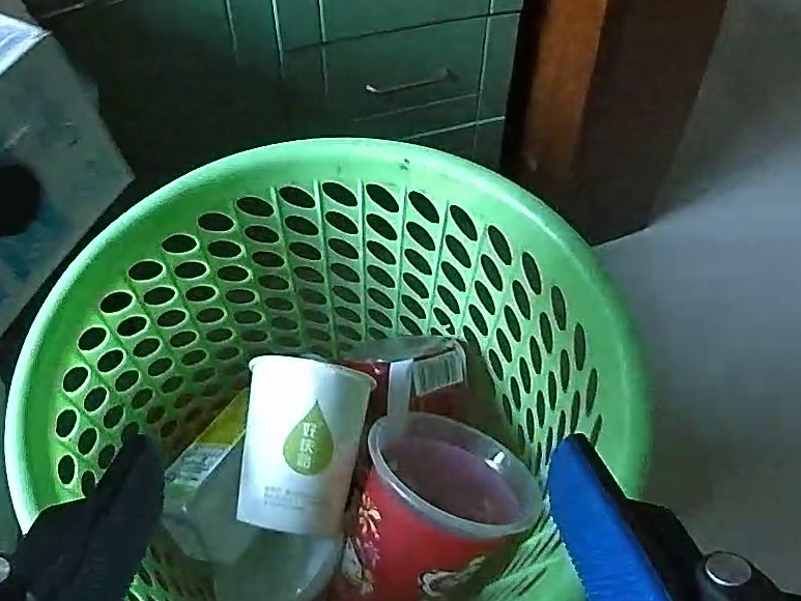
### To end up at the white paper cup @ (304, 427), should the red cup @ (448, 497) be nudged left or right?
left

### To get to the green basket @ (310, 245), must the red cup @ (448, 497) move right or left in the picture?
left

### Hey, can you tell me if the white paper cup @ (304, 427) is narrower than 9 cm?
yes

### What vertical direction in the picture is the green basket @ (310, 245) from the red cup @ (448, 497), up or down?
up

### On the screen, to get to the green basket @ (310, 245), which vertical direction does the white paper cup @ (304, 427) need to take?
up

